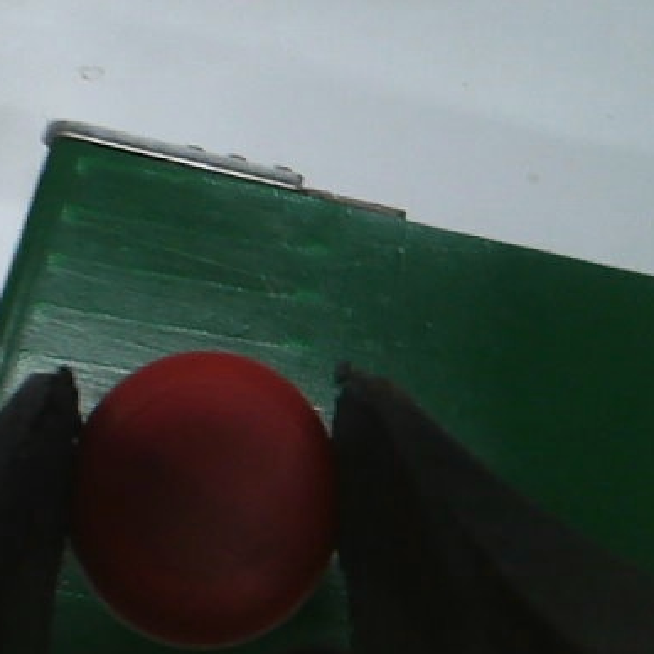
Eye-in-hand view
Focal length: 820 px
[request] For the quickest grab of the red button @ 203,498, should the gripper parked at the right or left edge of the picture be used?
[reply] Left.
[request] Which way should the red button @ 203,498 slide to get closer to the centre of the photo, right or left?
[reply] Right.
